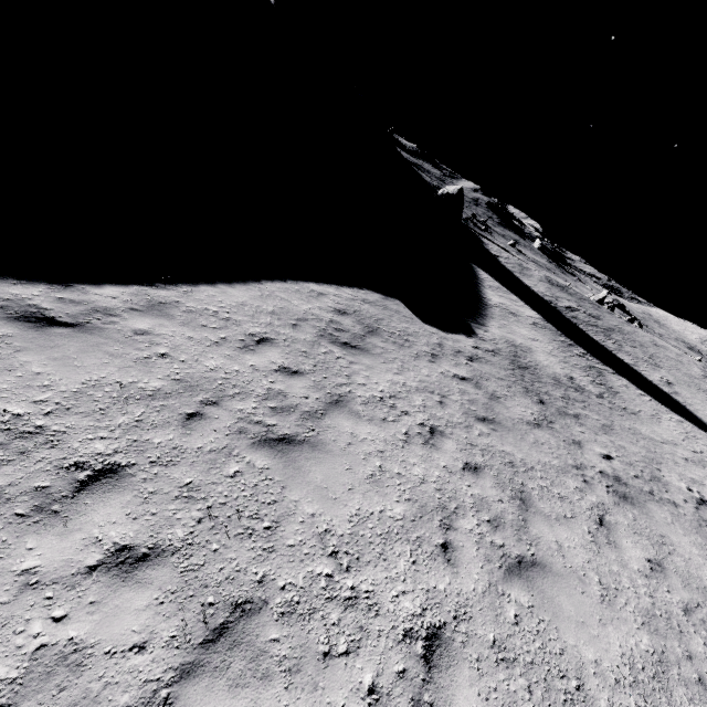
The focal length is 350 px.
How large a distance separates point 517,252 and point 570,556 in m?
70.3

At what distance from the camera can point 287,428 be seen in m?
5.77

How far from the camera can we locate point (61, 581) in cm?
314

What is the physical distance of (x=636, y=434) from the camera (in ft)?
47.8

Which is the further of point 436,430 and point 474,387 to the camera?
point 474,387

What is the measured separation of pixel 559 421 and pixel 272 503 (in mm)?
10559

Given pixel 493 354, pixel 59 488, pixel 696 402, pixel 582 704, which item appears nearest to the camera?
pixel 59 488

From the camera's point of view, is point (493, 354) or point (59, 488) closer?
point (59, 488)

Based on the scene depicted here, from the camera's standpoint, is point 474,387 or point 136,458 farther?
point 474,387

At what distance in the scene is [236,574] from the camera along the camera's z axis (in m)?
3.74

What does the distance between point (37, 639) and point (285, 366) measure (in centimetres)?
497

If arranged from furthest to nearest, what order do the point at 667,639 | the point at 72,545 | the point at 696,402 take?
the point at 696,402 → the point at 667,639 → the point at 72,545

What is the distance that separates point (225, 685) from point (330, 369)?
549cm

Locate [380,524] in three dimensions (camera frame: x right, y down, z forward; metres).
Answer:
(0.38, 2.40, 4.98)

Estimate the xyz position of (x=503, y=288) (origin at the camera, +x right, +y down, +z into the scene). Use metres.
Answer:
(11.74, -5.07, 27.73)

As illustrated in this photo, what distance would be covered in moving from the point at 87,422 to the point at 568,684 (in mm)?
6635

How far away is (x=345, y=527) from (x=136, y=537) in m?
2.42

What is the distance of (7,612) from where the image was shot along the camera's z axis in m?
2.85

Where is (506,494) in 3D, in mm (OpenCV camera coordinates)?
(2974, 2738, 6871)

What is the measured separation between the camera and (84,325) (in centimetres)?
580

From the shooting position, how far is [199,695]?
2.89 m

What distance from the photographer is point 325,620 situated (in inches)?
146

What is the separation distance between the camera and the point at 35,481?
3.70 meters
